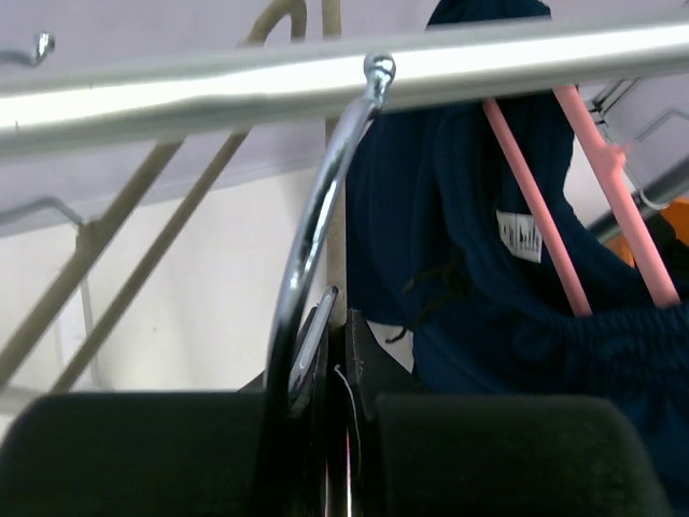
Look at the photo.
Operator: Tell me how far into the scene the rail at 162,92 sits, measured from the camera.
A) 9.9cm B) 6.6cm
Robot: A) 9.9cm
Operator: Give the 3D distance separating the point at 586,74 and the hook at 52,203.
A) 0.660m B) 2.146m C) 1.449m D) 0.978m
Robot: A) 0.660m
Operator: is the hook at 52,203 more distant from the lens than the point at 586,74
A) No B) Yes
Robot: B) Yes
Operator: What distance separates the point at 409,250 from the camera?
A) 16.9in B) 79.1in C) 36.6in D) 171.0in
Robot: A) 16.9in
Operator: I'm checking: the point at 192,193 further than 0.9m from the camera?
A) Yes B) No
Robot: B) No
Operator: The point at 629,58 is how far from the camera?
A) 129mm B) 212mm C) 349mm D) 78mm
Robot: A) 129mm
